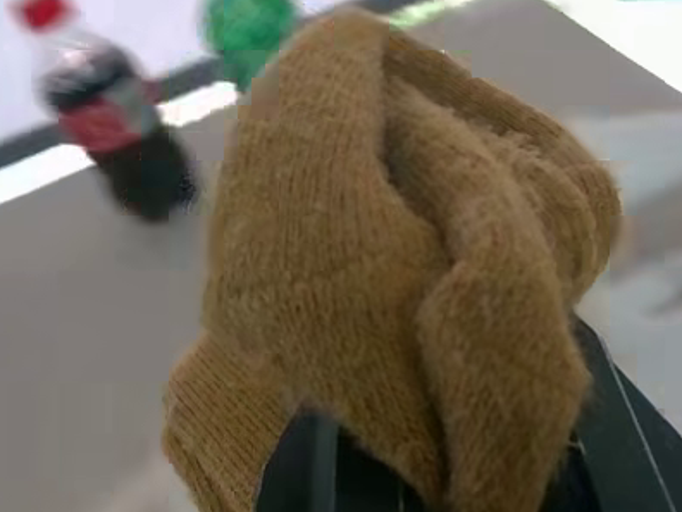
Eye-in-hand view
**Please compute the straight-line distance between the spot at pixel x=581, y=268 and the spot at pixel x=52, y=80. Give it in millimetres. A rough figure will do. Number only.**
419

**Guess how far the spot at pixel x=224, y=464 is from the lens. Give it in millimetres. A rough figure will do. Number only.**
88

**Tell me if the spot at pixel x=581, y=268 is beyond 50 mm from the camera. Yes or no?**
Yes

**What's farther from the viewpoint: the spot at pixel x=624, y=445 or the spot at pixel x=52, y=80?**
spot at pixel x=52, y=80

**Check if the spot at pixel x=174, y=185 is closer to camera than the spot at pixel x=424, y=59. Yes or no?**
No

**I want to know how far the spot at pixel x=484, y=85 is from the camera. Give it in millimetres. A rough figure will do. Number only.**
97

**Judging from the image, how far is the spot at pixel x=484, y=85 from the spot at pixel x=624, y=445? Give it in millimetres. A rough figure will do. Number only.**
56

